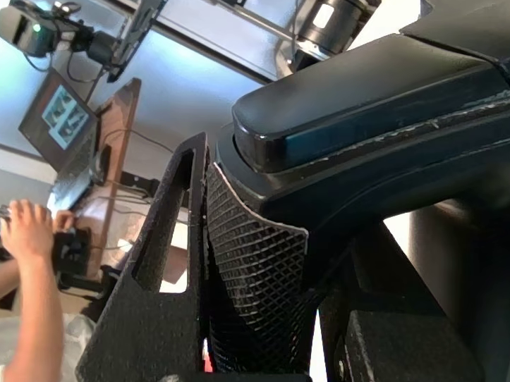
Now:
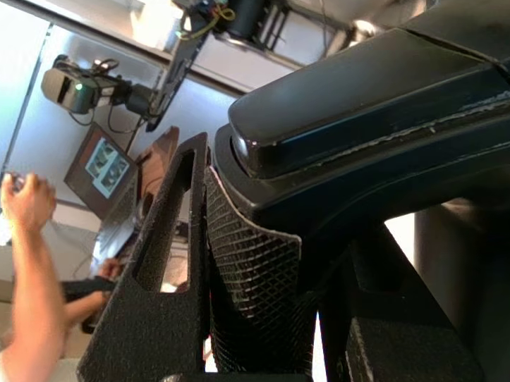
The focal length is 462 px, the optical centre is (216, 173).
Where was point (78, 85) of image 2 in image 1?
[36, 26]
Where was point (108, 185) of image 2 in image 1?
[66, 136]
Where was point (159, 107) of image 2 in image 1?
[121, 57]
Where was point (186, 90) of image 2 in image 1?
[151, 42]
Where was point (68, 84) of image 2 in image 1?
[25, 25]
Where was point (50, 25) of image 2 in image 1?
out of view
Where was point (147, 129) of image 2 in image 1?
[109, 79]
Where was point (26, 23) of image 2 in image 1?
out of view
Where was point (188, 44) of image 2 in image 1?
out of view
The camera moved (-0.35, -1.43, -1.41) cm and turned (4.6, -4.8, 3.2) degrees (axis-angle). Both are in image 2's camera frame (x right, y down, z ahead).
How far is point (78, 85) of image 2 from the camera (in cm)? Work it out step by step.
Match in image 1: (36, 26)
Lens distortion: small
Corrected for the turn = (36, 26) rotated by (-4.6, 4.8, -3.2) degrees = (76, 78)
Parallax in y = 78 − 85 = -7 px, too small to triangulate
Depth ≈ 99.8 cm
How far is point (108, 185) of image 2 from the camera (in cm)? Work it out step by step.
Match in image 1: (66, 136)
Lens distortion: small
Corrected for the turn = (66, 136) rotated by (-4.6, 4.8, -3.2) degrees = (107, 181)
Parallax in y = 181 − 185 = -4 px, too small to triangulate
Depth ≈ 147.2 cm
